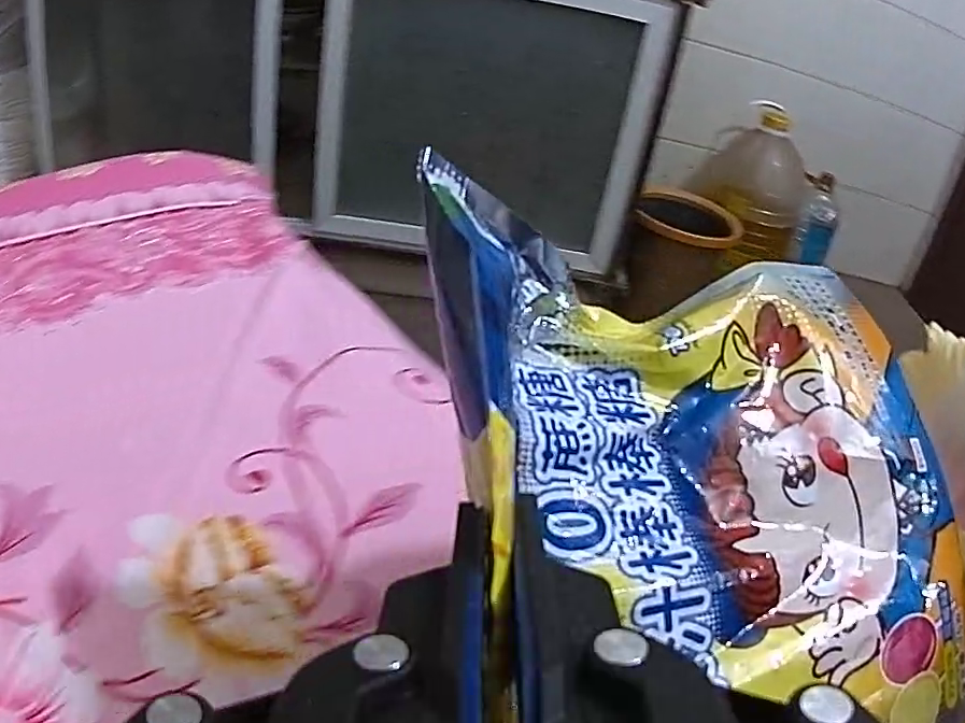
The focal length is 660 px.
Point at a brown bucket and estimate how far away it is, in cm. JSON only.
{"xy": [679, 242], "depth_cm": 133.4}
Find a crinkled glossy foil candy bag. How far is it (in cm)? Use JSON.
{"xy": [733, 455], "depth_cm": 16.5}
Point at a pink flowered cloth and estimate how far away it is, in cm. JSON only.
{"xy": [27, 461], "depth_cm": 27.7}
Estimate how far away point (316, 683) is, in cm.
7.1
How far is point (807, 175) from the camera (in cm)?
169.3
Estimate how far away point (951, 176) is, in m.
1.73
